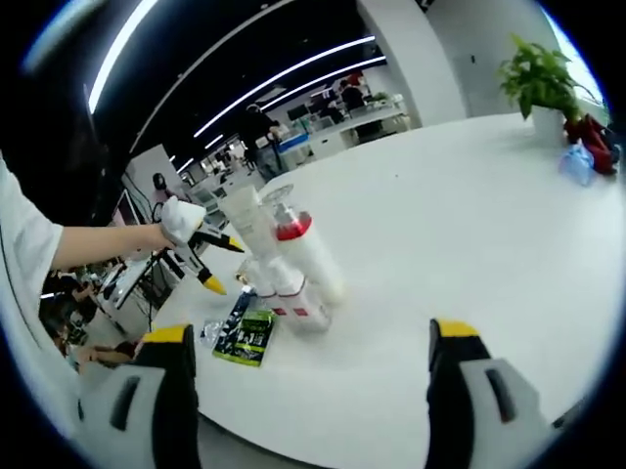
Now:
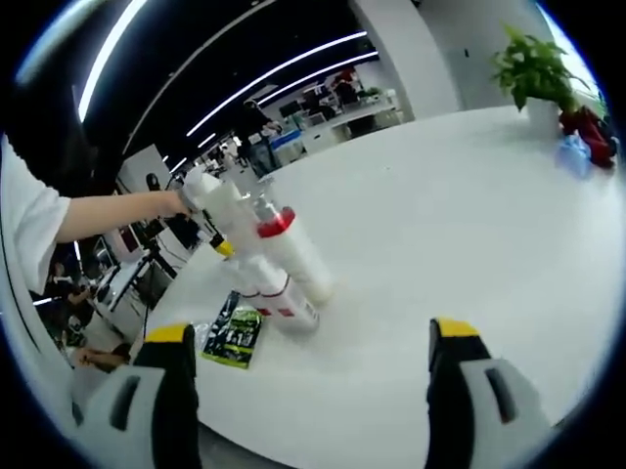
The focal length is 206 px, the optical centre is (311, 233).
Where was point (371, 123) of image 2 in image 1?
[378, 128]
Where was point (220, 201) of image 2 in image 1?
[240, 205]
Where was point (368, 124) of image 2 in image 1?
[375, 129]
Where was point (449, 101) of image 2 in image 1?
[455, 107]
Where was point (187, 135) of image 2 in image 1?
[194, 136]
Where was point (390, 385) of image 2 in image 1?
[398, 382]
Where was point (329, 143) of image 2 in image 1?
[337, 147]
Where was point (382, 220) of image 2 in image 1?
[391, 226]
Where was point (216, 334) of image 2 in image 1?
[227, 333]
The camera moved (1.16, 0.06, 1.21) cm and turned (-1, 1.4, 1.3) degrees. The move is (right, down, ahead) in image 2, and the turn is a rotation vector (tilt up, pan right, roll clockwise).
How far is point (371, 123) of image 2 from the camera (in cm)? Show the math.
Match in image 1: (378, 128)
Lens distortion: too large to triangulate
Estimated depth ≈ 273.0 cm
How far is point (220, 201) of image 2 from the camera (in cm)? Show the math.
Match in image 1: (240, 205)
Lens distortion: too large to triangulate
Estimated depth ≈ 20.8 cm
